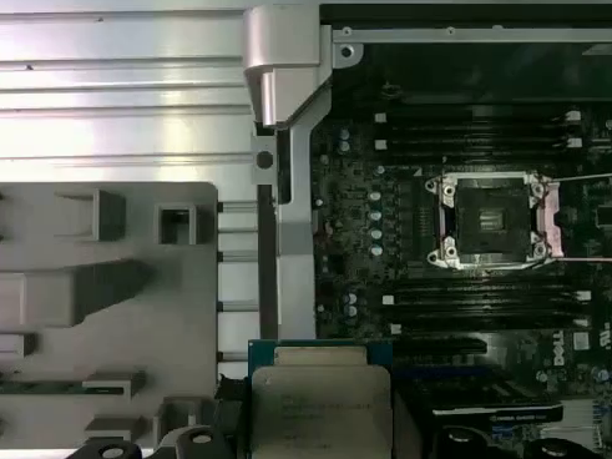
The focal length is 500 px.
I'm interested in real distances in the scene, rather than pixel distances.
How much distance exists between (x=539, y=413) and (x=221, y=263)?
24.5 cm

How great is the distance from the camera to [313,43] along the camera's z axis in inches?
9.09

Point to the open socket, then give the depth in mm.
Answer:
(490, 222), 387 mm

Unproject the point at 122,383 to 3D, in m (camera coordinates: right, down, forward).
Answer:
(-0.135, 0.113, 0.362)

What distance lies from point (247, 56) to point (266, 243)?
17.2 cm

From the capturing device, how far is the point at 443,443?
0.12 metres

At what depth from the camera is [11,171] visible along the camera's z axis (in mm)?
387

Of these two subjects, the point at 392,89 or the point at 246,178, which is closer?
the point at 392,89

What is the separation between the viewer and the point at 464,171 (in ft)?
1.27

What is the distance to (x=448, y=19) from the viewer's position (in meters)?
0.23

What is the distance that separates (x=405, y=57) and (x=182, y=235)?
211 millimetres

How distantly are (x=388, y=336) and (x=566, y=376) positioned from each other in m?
0.15

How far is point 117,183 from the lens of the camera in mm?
388

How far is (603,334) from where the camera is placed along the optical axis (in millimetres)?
393

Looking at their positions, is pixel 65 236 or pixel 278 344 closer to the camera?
pixel 278 344

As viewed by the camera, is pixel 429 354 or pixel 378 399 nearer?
pixel 378 399

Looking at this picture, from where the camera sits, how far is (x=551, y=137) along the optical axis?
0.39 metres

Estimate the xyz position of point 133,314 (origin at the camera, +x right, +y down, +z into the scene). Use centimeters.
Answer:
(-13.5, 6.7, 38.5)

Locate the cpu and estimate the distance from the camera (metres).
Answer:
(320, 429), 0.153 metres

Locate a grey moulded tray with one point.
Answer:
(56, 304)
